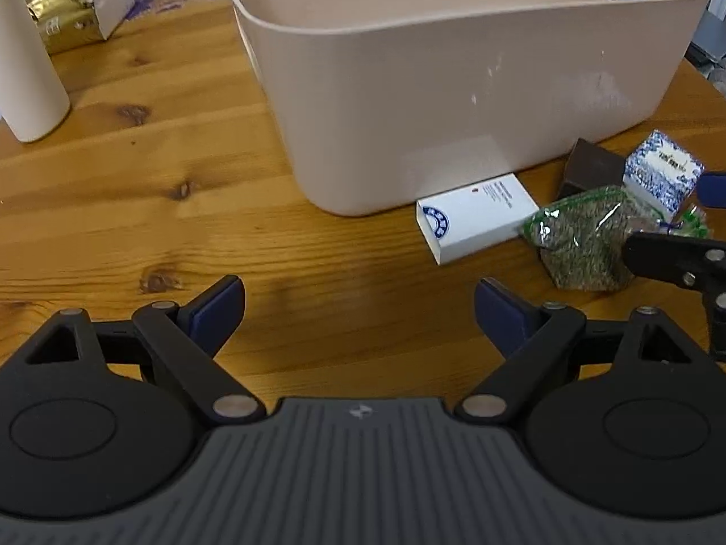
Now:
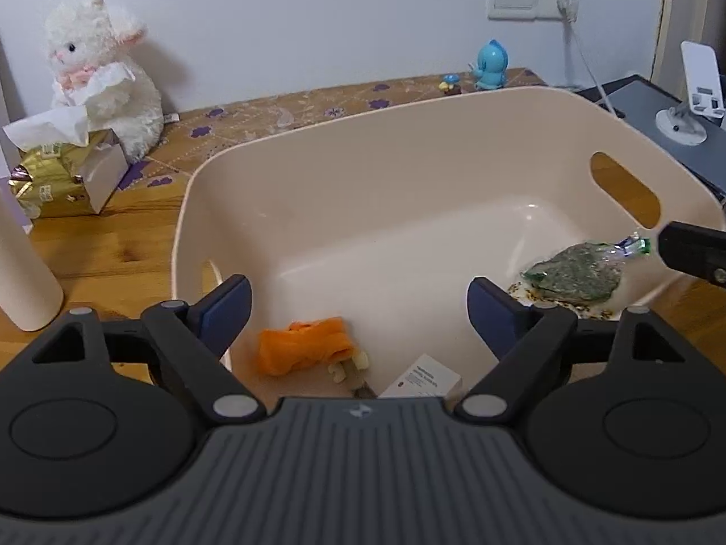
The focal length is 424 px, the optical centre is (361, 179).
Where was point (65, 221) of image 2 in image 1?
[70, 53]
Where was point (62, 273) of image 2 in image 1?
[70, 88]
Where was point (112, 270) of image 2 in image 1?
[123, 75]
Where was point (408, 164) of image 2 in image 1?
out of view
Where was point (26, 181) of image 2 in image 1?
[33, 20]
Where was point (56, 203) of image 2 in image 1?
[63, 35]
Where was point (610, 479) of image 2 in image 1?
on the gripper
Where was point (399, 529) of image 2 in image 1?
on the gripper
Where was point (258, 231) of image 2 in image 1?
[280, 3]
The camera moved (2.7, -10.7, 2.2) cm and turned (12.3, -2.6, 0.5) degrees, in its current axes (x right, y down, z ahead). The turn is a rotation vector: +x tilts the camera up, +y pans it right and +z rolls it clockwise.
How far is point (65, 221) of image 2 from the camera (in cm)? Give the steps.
Match in image 1: (70, 53)
Lens distortion: too large to triangulate
Depth ~ 41.1 cm
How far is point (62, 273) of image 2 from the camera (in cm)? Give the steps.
Match in image 1: (70, 88)
Lens distortion: too large to triangulate
Depth ~ 34.2 cm
